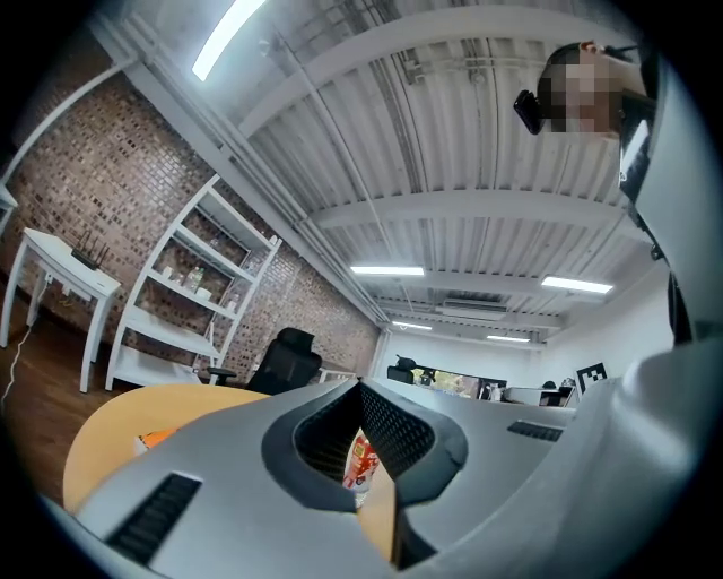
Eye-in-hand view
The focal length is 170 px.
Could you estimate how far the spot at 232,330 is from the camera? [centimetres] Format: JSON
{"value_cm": 142.1}
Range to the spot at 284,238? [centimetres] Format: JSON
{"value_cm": 252.0}
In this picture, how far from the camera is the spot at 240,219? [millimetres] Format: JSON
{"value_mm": 1353}
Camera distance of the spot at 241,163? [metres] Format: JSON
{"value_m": 1.520}
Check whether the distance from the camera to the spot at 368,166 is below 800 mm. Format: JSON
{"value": false}
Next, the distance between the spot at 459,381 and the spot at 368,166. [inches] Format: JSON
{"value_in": 229.5}
